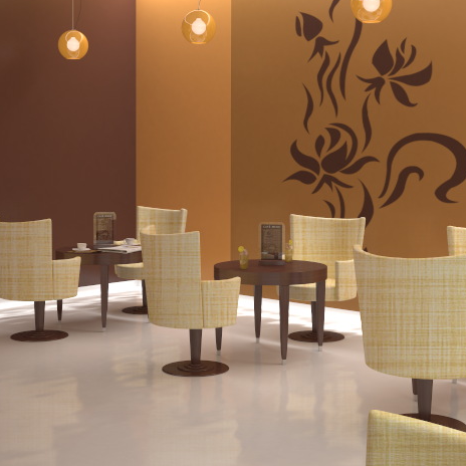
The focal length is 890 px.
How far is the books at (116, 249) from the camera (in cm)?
792.5
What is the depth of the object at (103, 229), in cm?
813.8
